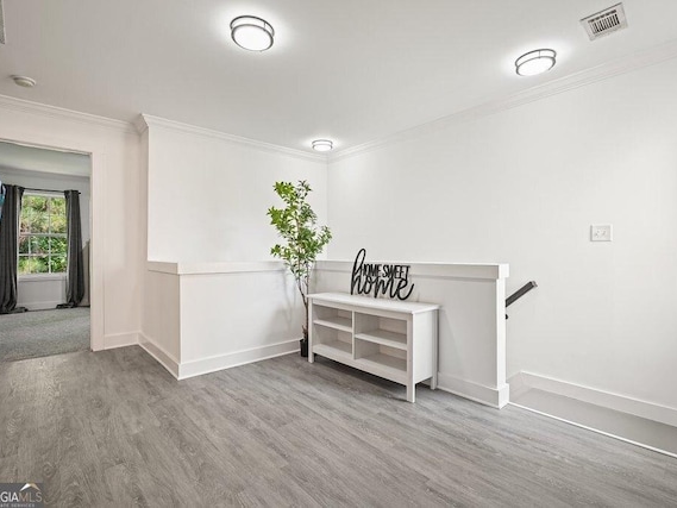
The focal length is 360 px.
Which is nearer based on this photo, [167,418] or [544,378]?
[167,418]

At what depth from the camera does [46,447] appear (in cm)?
207

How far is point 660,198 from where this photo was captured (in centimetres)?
244

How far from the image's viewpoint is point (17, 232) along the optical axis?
6.64m

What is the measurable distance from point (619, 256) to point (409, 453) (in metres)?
2.13

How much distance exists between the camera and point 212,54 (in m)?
2.61

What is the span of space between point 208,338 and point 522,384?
9.50ft

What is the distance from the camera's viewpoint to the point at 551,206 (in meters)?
2.99

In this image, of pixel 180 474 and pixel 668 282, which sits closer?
pixel 180 474

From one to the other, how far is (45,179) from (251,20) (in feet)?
22.8

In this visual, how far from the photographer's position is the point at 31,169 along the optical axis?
6460 millimetres

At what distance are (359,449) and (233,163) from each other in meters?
3.65

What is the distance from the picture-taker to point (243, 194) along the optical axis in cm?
461

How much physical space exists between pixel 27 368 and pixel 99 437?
6.37 feet

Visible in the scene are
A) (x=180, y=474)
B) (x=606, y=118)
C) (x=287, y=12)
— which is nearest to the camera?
(x=180, y=474)

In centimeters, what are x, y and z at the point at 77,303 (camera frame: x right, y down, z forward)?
(-506, 98, 710)

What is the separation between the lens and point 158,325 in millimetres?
3714

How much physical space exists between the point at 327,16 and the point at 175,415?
2.79 m

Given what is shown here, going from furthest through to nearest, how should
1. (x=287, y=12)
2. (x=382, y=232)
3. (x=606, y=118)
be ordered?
(x=382, y=232), (x=606, y=118), (x=287, y=12)

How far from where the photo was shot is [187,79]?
3.00 metres

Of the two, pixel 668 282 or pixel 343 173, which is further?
pixel 343 173

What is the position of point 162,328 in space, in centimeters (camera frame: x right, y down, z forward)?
(-176, 75, 362)

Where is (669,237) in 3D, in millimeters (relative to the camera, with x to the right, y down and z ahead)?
(2292, -114, 2404)
